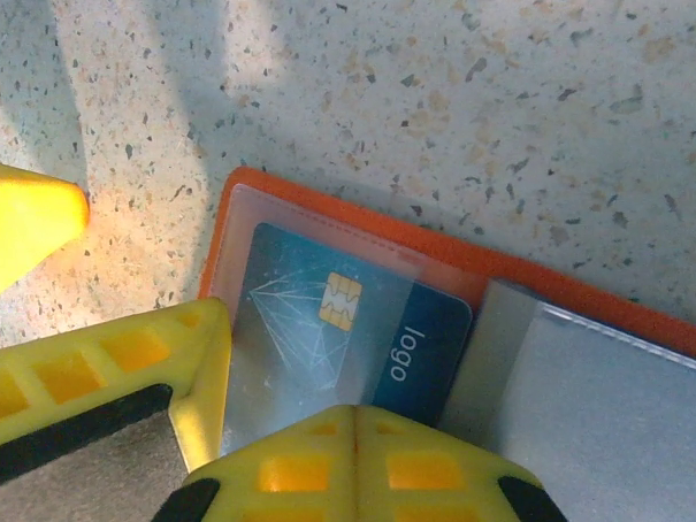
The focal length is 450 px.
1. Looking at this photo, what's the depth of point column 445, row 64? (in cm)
8.9 centimetres
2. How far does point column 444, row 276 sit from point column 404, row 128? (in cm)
3.2 centimetres
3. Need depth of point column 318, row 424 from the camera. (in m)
0.081 metres
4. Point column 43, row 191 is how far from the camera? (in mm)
136 millimetres
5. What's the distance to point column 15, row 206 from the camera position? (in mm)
132 millimetres
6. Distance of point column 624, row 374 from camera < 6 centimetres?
No
